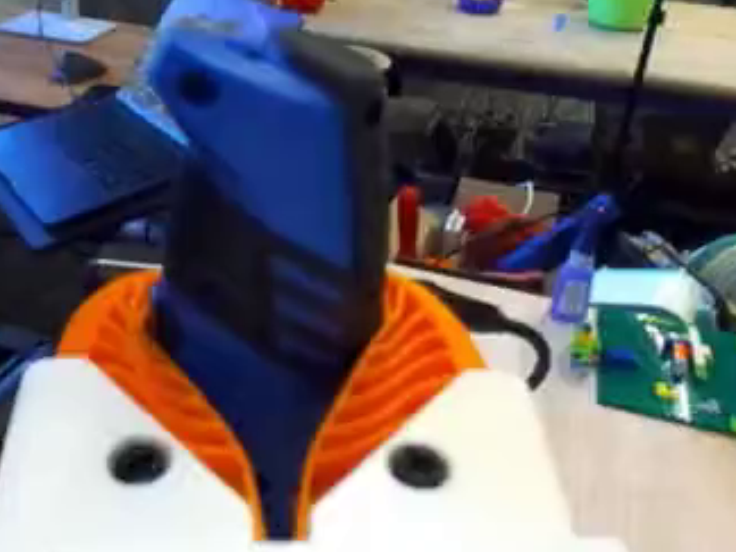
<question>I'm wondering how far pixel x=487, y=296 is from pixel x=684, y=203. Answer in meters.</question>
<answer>~1.751m.</answer>
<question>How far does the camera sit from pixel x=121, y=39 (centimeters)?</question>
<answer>~207.9cm.</answer>
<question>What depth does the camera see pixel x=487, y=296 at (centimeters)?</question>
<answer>~93.0cm.</answer>
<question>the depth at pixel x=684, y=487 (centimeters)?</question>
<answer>~71.0cm.</answer>
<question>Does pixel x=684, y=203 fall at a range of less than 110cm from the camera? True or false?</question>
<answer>False.</answer>
